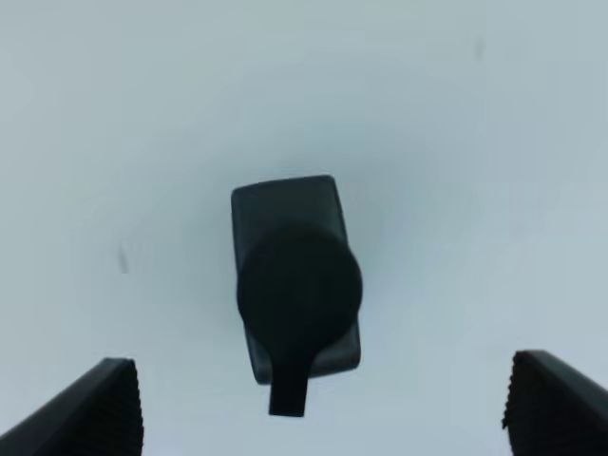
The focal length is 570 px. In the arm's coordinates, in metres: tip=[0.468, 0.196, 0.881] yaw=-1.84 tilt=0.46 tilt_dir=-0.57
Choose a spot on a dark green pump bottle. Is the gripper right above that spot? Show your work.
Dark green pump bottle: pixel (295, 276)
Spot straight below the gripper: (312, 358)
Error right in the image ~ -0.004 m
Error up in the image ~ 0.020 m
Image right, in the arm's axes = (cos(yaw), sin(yaw)) = (cos(-1.84), sin(-1.84)) = (-0.266, -0.964)
Image up, in the arm's axes = (-sin(yaw), cos(yaw)) = (0.964, -0.266)
Move = error right * image right + error up * image up = -0.004 * (-0.266, -0.964) + 0.020 * (0.964, -0.266) = (0.020, -0.001) m
Target = tip + move = (0.468, 0.196) + (0.020, -0.001) = (0.488, 0.195) m
Length of the move = sqrt(0.020**2 + (-0.001)**2) = 0.02002 m
Lined up (within 0.02 m)? 0.02002 >= 0.02, so no
